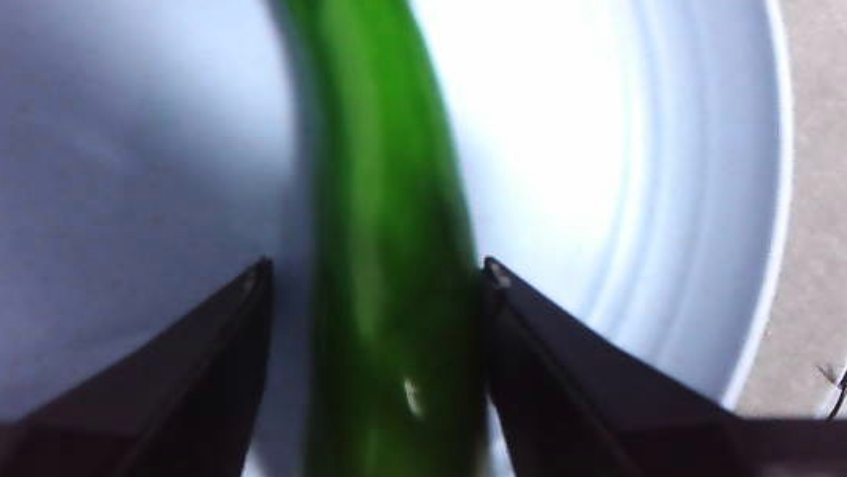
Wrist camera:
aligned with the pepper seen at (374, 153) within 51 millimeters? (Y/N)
Y
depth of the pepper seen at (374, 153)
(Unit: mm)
138 millimeters
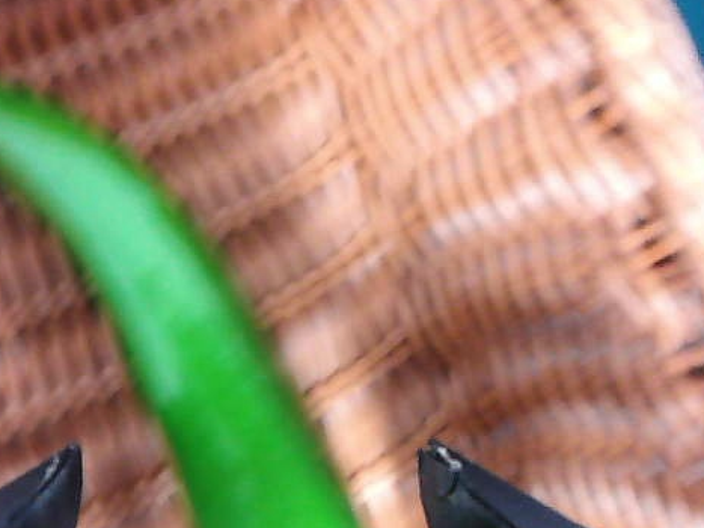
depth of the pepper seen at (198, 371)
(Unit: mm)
121 millimeters
